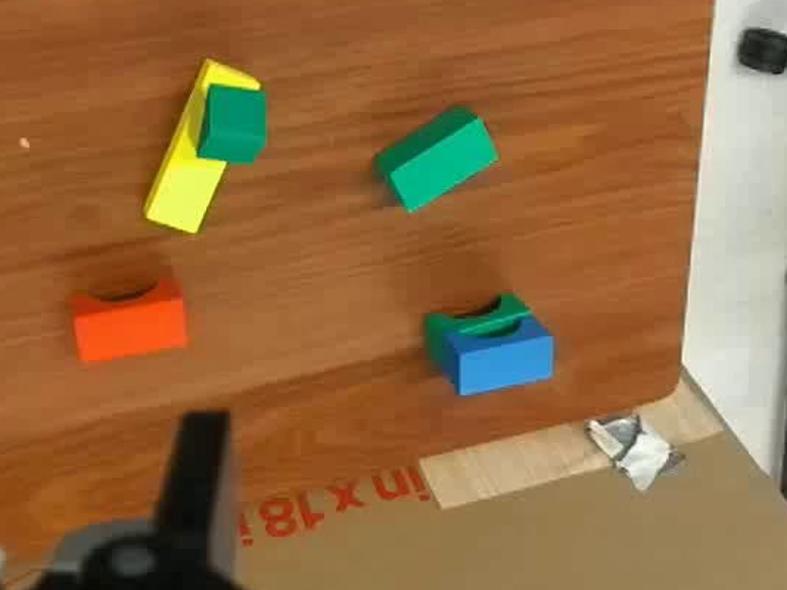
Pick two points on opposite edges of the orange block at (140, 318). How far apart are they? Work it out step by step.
Actual size ≈ 6.1 cm
Edge pixels: (75, 330), (184, 310)
Size in the image = √((184 − 75)² + (330 − 310)²) = 111 px
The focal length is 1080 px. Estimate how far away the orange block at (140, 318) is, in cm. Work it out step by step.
Depth = focal length × actual size / size in the image = 1080 × 6.1 / 111 = 59.4 cm
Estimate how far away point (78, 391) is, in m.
0.64
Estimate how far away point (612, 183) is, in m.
0.67
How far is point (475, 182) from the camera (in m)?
0.64
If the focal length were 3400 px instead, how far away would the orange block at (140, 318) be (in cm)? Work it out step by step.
Depth = focal length × actual size / size in the image = 3400 × 6.1 / 111 = 186.8 cm
